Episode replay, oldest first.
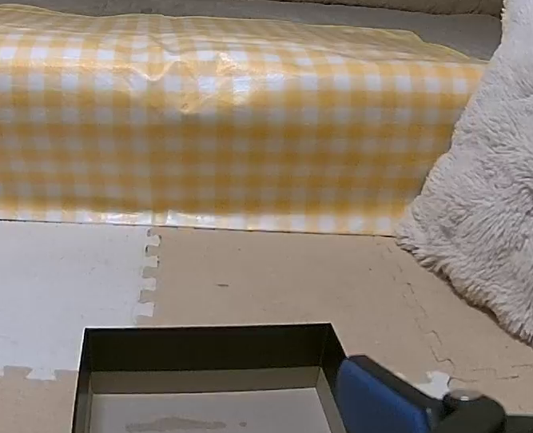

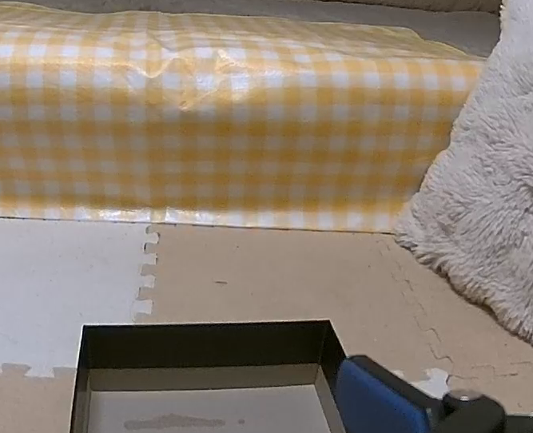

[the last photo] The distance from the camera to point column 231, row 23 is 919 mm.
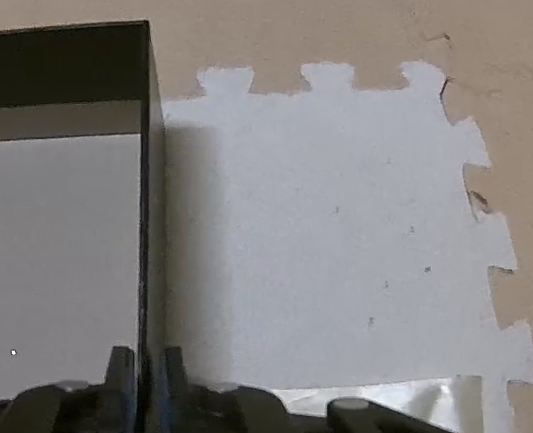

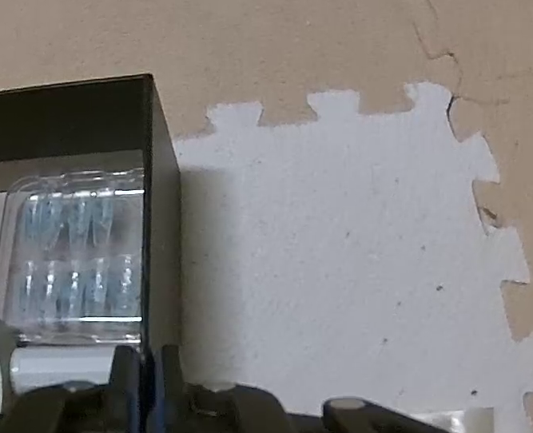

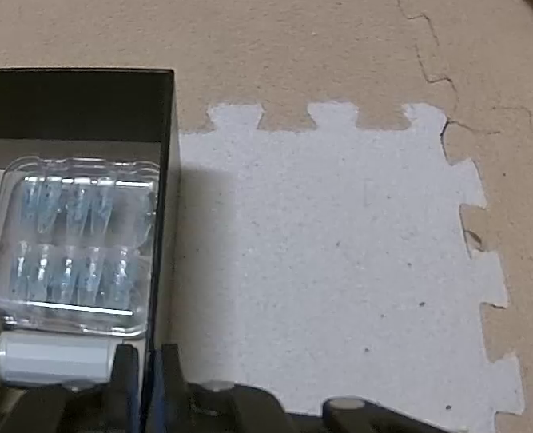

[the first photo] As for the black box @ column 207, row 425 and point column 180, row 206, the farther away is point column 180, row 206.
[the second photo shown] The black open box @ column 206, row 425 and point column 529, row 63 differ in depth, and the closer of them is the black open box @ column 206, row 425.
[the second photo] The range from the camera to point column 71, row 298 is 588 mm.
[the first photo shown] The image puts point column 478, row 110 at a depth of 677 mm.
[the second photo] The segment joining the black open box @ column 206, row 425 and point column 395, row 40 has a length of 701 mm.
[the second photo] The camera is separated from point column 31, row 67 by 629 mm.
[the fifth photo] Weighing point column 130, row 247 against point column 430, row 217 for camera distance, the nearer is point column 130, row 247.
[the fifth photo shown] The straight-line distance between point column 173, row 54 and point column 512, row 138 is 181 mm.
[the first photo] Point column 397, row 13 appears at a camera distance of 1703 mm.
